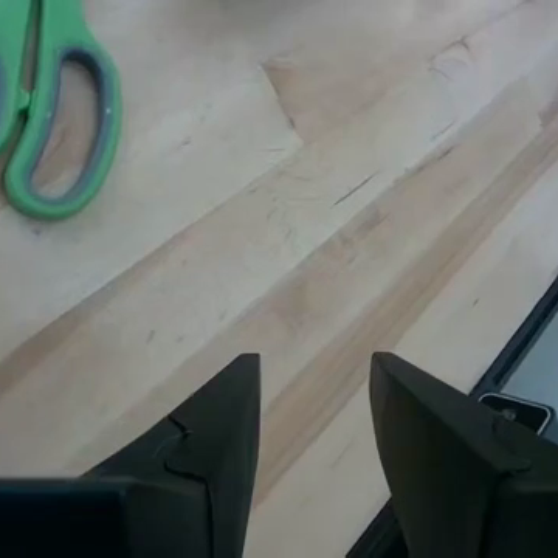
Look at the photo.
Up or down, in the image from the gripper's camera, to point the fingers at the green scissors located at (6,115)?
up

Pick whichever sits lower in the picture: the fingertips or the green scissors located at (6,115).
the fingertips

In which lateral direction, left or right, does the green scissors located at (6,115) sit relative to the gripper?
left

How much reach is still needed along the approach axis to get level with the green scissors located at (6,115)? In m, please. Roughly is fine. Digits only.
0.09

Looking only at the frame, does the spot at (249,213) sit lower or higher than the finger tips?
higher

